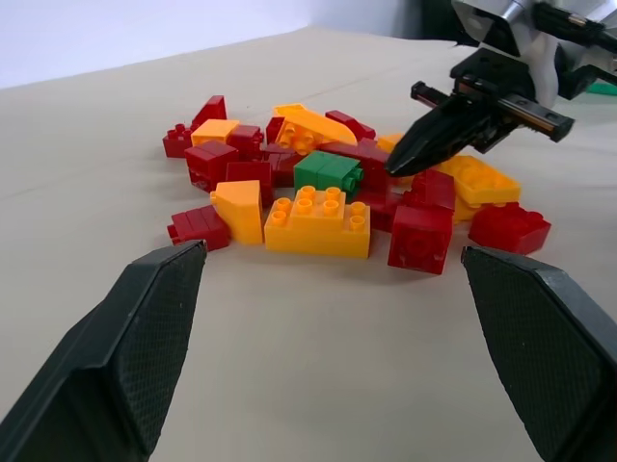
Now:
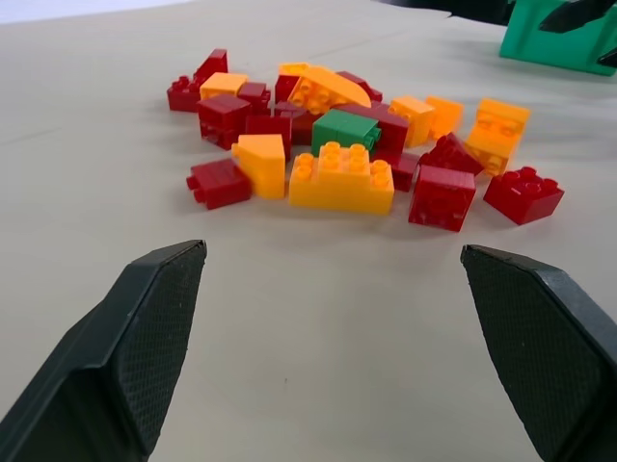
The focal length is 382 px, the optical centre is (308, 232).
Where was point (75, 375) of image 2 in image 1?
on the gripper
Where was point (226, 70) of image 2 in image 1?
[222, 116]
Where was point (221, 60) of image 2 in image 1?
[217, 106]
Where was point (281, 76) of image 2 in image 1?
[273, 118]
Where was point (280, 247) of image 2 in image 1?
[254, 296]
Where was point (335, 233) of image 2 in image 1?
[312, 278]
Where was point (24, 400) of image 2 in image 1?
on the gripper
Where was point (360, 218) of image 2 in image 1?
[339, 262]
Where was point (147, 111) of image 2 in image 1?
[143, 159]
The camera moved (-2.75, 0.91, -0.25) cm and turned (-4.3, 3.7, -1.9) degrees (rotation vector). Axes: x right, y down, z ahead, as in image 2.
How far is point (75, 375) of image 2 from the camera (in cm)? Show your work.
In image 1: it moves with the camera, so can't triangulate
Depth by eye ≈ 5.3 cm
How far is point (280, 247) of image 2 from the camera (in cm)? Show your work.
In image 1: (254, 296)
Lens distortion: small
Corrected for the turn = (254, 296) rotated by (4.3, -3.7, 1.9) degrees = (228, 265)
Parallax in x = 228 - 280 = -52 px
Pixels from centre = 228 - 308 = -80 px
Depth = (focal length × move right - pixels from centre × move ahead) / parallax = (382 × (-2.75) - (-80) × (-0.25)) / (-52) = (-1050.5 - 20) / (-52) = -1070.5 / (-52) = 20.6 cm
